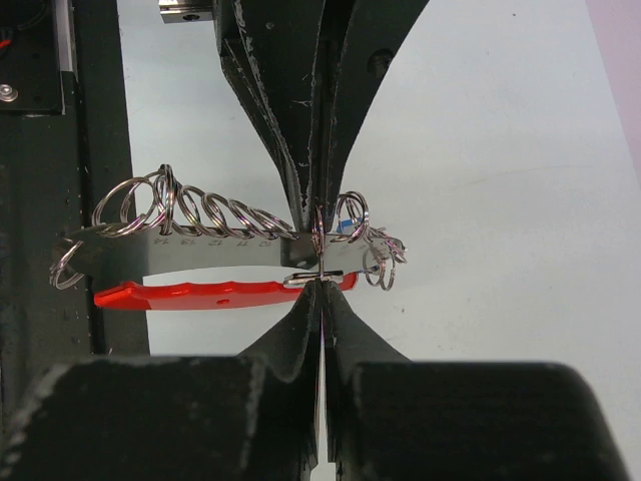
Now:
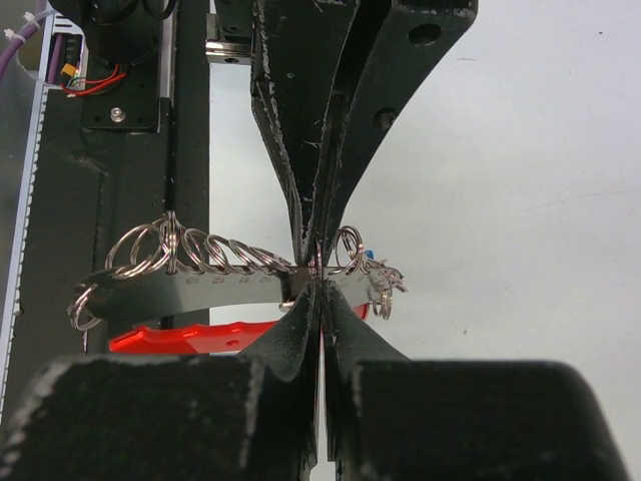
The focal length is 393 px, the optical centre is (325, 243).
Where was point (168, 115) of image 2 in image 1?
[74, 93]
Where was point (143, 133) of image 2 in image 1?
[44, 116]
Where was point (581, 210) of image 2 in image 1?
[499, 188]
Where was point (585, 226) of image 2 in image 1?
[502, 203]
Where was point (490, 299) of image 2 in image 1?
[423, 276]
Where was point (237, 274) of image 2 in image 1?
moved
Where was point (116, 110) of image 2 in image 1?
[5, 88]
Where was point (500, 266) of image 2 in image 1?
[431, 244]
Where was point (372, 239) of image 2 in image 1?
hidden
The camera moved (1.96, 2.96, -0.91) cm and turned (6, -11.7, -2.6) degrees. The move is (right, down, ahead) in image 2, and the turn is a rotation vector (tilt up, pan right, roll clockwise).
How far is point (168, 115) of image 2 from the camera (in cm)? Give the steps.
In image 1: (74, 93)
Lens distortion: small
Corrected for the turn = (74, 93) rotated by (-6, 11.7, 2.6) degrees = (186, 142)
Shift in y = 142 - 115 = 27 px
Pixels from centre = 142 - 243 = -101 px
Depth = (focal length × move down - pixels from centre × move ahead) / shift = (393 × 2.96 - (-101) × (-0.91)) / 27 = (1163.28 - 91.91) / 27 = 1071.37 / 27 = 39.7 cm
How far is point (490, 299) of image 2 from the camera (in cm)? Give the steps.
In image 1: (423, 276)
Lens distortion: small
Corrected for the turn = (423, 276) rotated by (-6, 11.7, 2.6) degrees = (514, 329)
Shift in y = 329 - 299 = 30 px
Pixels from centre = 329 - 243 = 86 px
Depth = (focal length × move down - pixels from centre × move ahead) / shift = (393 × 2.96 - 86 × (-0.91)) / 30 = (1163.28 - (-78.26)) / 30 = 1241.54 / 30 = 41.4 cm
